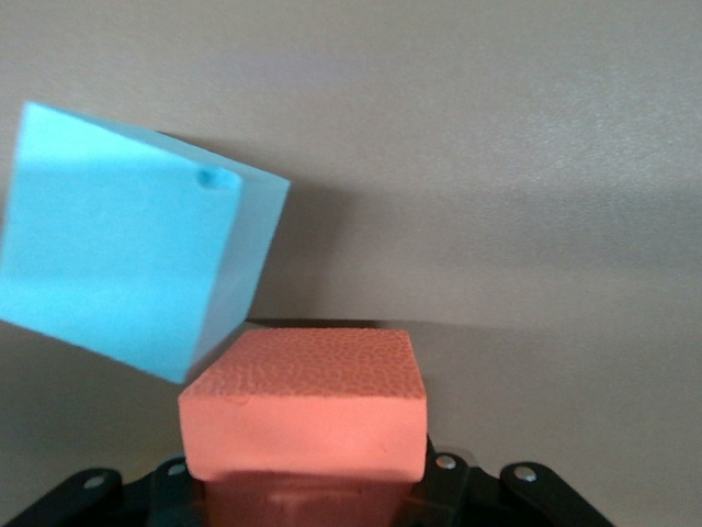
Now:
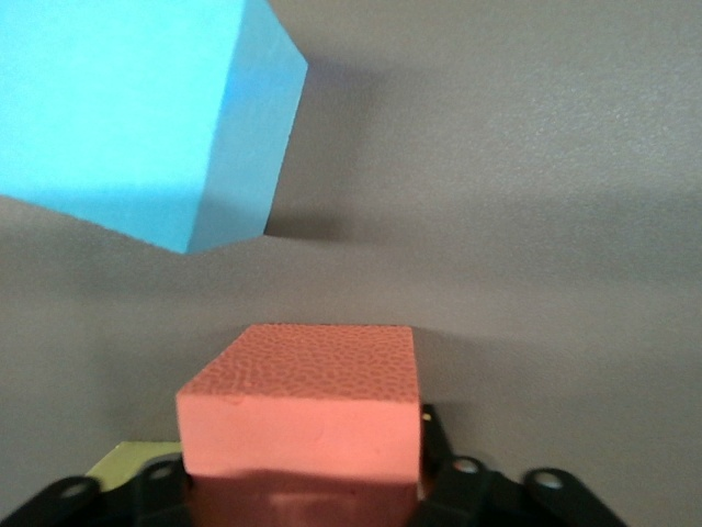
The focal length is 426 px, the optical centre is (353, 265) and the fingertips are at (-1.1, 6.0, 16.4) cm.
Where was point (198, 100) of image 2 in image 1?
[198, 271]
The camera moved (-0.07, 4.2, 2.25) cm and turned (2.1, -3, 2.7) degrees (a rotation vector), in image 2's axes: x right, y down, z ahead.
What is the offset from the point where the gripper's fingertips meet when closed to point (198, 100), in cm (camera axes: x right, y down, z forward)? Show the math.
Match in image 1: (198, 271)
Lens distortion: small
Without the rotation = (198, 271) rotated by (-2.1, 3, -2.7) degrees = (223, 293)
Parallax in y = 293 - 100 = 193 px
Pixels from centre = 293 - 265 = 28 px
Depth = (focal length * move down - pixels from centre * move ahead) / parallax = (426 * 4.2 - 28 * 2.25) / 193 = (1789.2 - 63) / 193 = 1726.2 / 193 = 8.9 cm
Right of the camera = (x - centre x) * depth / focal length = (198 - 353) * 8.9 / 426 = -3.2 cm
Down from the camera = (y - centre y) * depth / focal length = (100 - 265) * 8.9 / 426 = -3.4 cm
From the fingertips = (right, down, depth) - fingertips = (-3.2, -3.4, 8.9) - (-1.1, 6.0, 16.4) = (-2.1, -9.4, -7.5) cm
Between the fingers? no
